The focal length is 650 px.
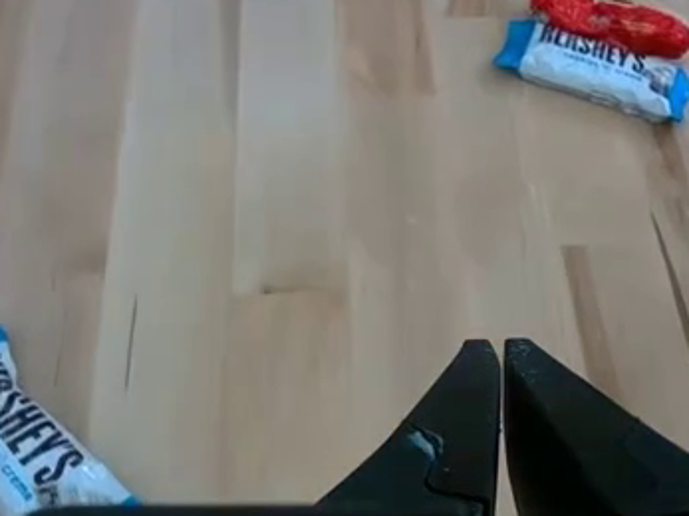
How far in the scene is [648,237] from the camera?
0.849ft

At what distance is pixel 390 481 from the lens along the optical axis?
0.204 feet

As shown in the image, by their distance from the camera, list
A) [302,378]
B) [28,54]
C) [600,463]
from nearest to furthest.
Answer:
1. [600,463]
2. [302,378]
3. [28,54]

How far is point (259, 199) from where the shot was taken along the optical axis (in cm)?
27.1

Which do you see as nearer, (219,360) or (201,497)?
(201,497)

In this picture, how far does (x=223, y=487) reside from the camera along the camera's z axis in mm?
223

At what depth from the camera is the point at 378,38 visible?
30.8cm

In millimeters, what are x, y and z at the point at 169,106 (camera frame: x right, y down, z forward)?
(-73, -65, 292)

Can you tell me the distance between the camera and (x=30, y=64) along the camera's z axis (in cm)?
30.3

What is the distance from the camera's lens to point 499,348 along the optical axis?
9.46 inches

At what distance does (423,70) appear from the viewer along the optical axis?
0.983 ft

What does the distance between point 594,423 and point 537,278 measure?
186 millimetres

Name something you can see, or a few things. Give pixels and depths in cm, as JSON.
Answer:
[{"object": "blue-and-white candy", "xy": [8, 437], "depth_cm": 21.6}]

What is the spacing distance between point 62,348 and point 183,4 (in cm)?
16.8

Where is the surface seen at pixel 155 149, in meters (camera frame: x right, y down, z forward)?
(-0.076, -0.044, 0.282)

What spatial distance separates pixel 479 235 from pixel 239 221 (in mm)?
96

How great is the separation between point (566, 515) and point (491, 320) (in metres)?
0.176
